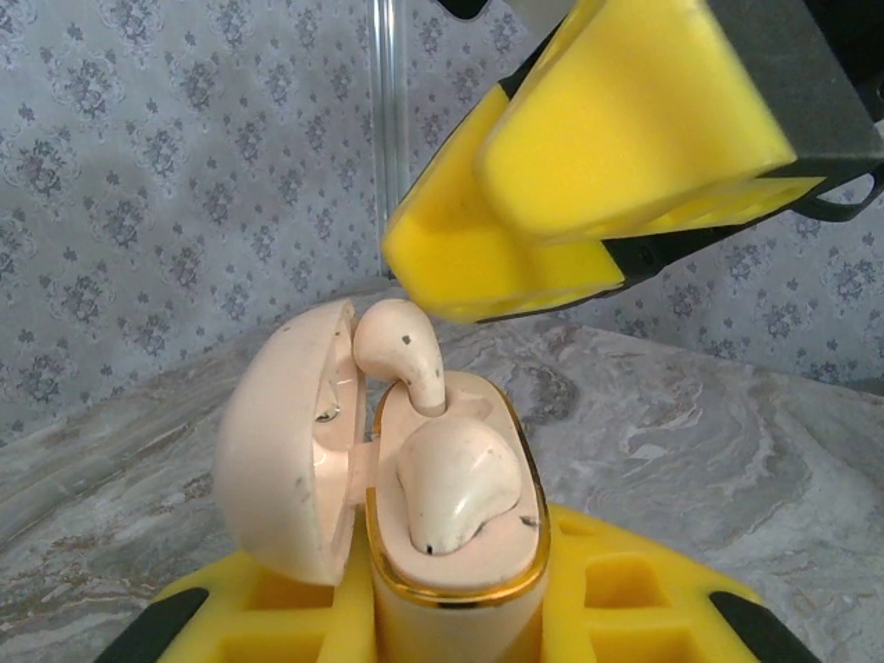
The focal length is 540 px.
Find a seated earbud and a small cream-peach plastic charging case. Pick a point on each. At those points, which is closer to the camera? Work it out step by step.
Seated earbud: pixel (394, 341), depth ≈ 8.6 cm
Small cream-peach plastic charging case: pixel (296, 463), depth ≈ 6.3 cm
Comparison: 6.3 < 8.6
Closer to the camera: small cream-peach plastic charging case
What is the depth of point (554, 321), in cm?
73.7
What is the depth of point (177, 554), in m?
0.380
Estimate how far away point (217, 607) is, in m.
0.064
